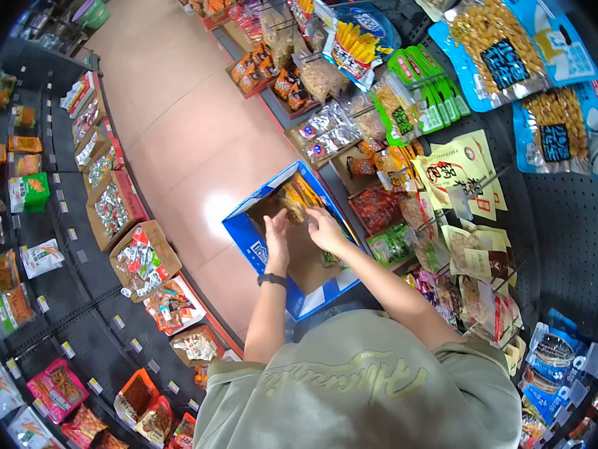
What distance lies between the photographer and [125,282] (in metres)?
1.036

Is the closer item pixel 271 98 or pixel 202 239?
pixel 271 98

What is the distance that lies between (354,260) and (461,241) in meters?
0.317

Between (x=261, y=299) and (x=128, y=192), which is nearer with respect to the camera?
(x=261, y=299)

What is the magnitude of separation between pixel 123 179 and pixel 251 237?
37.55 inches

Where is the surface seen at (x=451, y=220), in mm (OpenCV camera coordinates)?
(506, -18, 639)

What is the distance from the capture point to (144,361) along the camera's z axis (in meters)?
0.842

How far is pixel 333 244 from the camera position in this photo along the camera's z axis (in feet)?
1.432

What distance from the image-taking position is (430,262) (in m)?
0.778

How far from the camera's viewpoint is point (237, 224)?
54.1 centimetres

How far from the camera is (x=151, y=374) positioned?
32.87 inches

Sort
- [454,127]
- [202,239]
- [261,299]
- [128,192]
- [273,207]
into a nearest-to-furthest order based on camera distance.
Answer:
[261,299]
[454,127]
[273,207]
[128,192]
[202,239]

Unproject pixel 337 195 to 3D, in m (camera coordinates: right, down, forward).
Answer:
(0.176, -0.133, 1.034)

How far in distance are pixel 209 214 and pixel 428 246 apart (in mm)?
1170

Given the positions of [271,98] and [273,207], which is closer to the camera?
[273,207]

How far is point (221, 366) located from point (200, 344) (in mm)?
1074

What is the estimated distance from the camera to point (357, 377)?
22.4cm

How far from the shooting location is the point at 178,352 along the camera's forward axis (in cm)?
106.8

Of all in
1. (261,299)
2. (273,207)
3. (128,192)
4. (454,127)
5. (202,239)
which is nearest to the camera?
(261,299)

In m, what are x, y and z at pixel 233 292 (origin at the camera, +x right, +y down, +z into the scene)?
(-0.393, 0.405, 1.299)

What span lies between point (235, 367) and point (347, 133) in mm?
948

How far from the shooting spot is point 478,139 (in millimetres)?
322

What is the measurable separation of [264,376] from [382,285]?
0.797 ft
